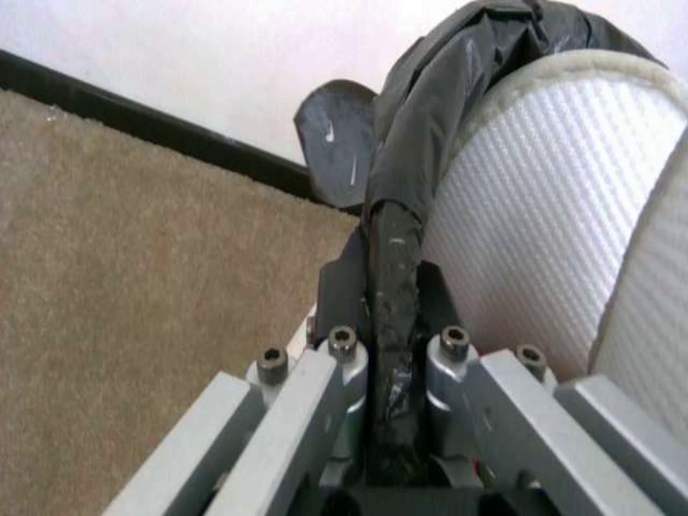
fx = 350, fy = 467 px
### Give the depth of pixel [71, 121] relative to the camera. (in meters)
About 0.492 meters

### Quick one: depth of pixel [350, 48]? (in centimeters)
About 39.6 centimeters

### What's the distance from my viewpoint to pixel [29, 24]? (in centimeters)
About 40.4 centimeters

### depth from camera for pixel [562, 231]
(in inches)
About 5.6 inches

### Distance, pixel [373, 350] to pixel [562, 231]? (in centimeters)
About 9.8 centimeters

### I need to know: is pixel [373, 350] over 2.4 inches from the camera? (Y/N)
Y

